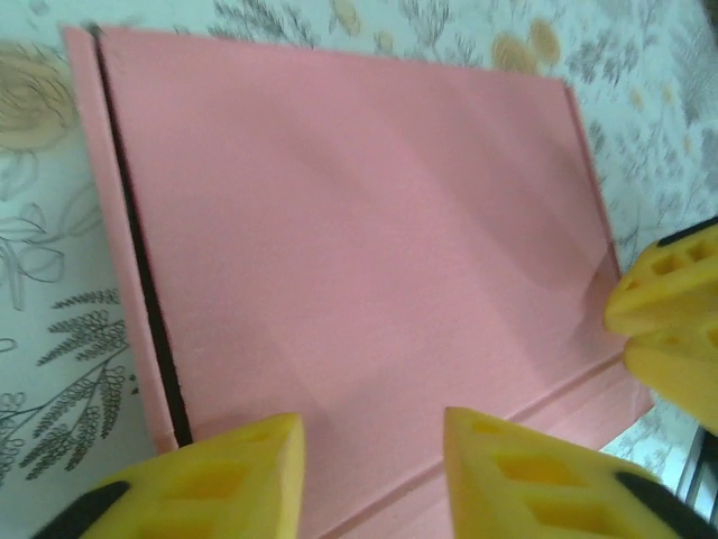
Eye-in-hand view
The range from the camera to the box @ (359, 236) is fourteen centimetres.
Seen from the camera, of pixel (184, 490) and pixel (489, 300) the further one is pixel (489, 300).
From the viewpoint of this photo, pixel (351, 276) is thirteen centimetres away.
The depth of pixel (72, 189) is eleven centimetres.
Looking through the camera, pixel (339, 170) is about fourteen centimetres away.
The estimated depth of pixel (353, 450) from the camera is twelve centimetres.
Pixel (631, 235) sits twenty-seven centimetres from the camera.
